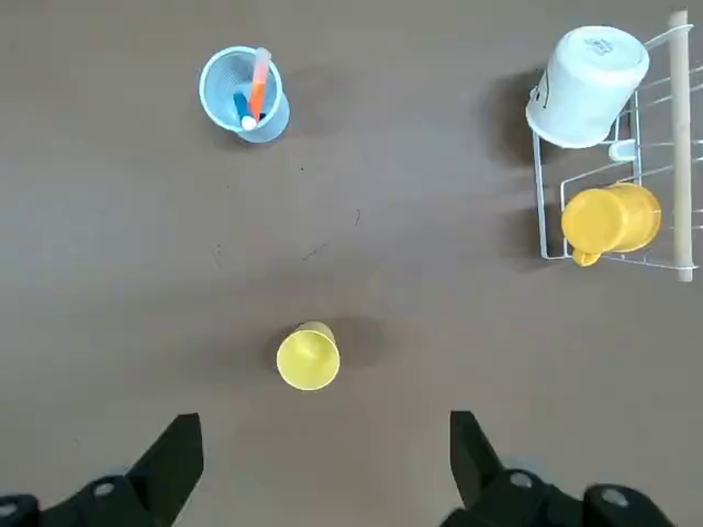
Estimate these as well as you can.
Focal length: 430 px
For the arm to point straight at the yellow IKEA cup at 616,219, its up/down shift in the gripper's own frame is 7 cm up.
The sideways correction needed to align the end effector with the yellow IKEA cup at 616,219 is 26 cm to the right.
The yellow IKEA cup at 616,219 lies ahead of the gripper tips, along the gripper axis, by 27 cm.
